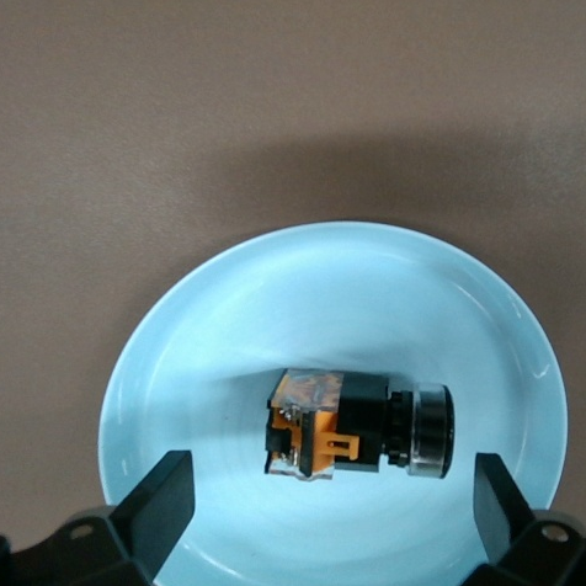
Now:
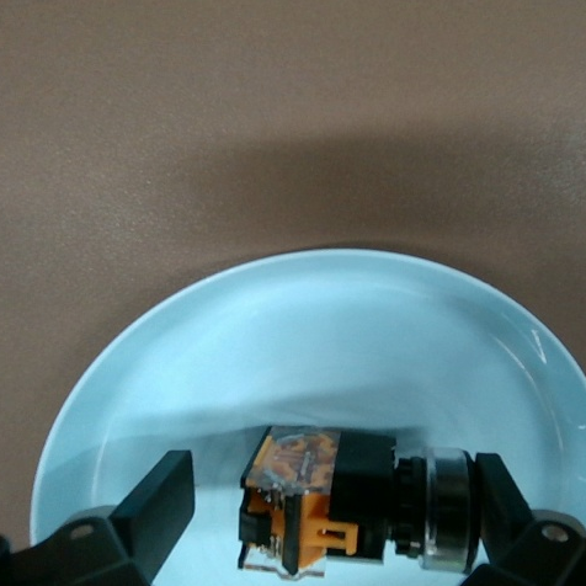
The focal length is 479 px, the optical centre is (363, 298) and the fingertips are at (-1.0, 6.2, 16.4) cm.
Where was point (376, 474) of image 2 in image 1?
[373, 400]
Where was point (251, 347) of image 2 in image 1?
[270, 304]
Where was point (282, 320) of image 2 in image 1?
[295, 282]
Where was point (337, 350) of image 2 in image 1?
[340, 306]
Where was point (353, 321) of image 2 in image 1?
[353, 283]
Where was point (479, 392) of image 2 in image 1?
[456, 341]
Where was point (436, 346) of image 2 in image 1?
[422, 303]
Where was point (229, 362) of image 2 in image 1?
[252, 316]
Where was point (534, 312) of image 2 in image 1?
[503, 276]
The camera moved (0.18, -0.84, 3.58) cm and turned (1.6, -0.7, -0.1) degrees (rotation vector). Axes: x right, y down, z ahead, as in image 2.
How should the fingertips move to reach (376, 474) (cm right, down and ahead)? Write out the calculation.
In image 1: (373, 400)
Lens distortion: small
Without the rotation = (373, 400) rotated by (-1.6, 0.7, 0.1) degrees = (379, 414)
Shift in y = 414 − 474 = -60 px
Pixels from centre = 414 − 298 = 116 px
Depth = (focal length × move down − pixels from centre × move ahead) ÷ shift = (479 × (-0.84) − 116 × 3.58) ÷ (-60) = (-402.36 − 415.28) ÷ (-60) = -817.64 ÷ (-60) = 13.6 cm
Right of the camera = (x − centre x) × depth ÷ focal length = (376 − 363) × 13.6 ÷ 479 = 0.4 cm
Down from the camera = (y − centre y) × depth ÷ focal length = (474 − 298) × 13.6 ÷ 479 = 5.0 cm
Offset = (right, down, depth) − fingertips = (0.4, 5.0, 13.6) − (-1.0, 6.2, 16.4) = (1.4, -1.2, -2.8) cm
If I closed now, would that point be between the fingertips? maybe
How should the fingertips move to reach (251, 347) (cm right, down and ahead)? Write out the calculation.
In image 1: (270, 304)
Lens distortion: small
Without the rotation = (270, 304) rotated by (-1.6, 0.7, 0.1) degrees = (276, 317)
Shift in y = 317 − 347 = -30 px
Pixels from centre = 317 − 298 = 19 px
Depth = (focal length × move down − pixels from centre × move ahead) ÷ shift = (479 × (-0.84) − 19 × 3.58) ÷ (-30) = (-402.36 − 68.02) ÷ (-30) = -470.38 ÷ (-30) = 15.7 cm
Right of the camera = (x − centre x) × depth ÷ focal length = (251 − 363) × 15.7 ÷ 479 = -3.7 cm
Down from the camera = (y − centre y) × depth ÷ focal length = (347 − 298) × 15.7 ÷ 479 = 1.6 cm
Offset = (right, down, depth) − fingertips = (-3.7, 1.6, 15.7) − (-1.0, 6.2, 16.4) = (-2.7, -4.6, -0.7) cm
If I closed now, would that point be between the fingertips? no
